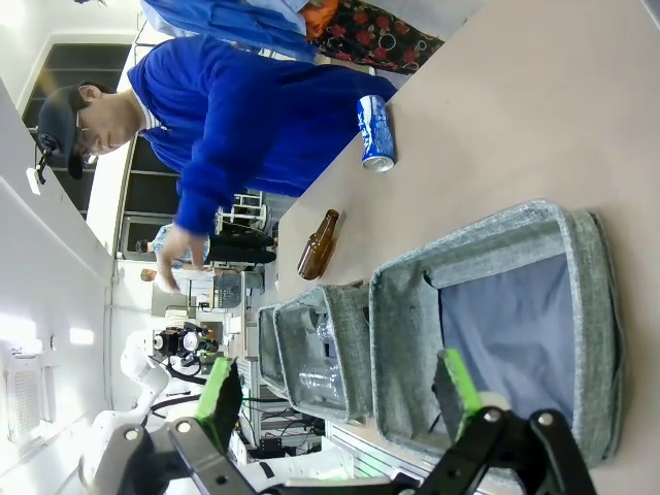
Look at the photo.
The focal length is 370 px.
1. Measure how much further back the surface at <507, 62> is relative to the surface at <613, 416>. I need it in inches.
5.6
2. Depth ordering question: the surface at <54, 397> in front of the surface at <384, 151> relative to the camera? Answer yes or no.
No
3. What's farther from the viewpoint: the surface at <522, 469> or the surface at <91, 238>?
surface at <91, 238>
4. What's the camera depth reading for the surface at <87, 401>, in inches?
140.4
